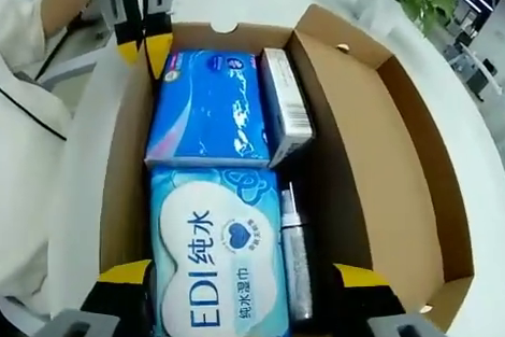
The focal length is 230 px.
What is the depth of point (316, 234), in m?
0.173
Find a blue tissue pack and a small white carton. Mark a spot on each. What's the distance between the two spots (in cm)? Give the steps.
Blue tissue pack: at (212, 109), depth ≈ 18.5 cm
Small white carton: at (286, 112), depth ≈ 18.4 cm
Difference in the image plane ≈ 6.2 cm
Depth difference = 18.5 - 18.4 = 0.1 cm
Total distance = sqrt(difference in the image plane^2 + depth difference^2) = sqrt(6.2^2 + 0.1^2) = 6.2 cm
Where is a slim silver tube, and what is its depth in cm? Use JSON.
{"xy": [298, 253], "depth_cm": 16.6}
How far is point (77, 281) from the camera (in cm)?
15.9
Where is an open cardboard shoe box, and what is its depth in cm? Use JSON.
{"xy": [410, 151], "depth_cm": 20.0}
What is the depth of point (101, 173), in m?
0.211
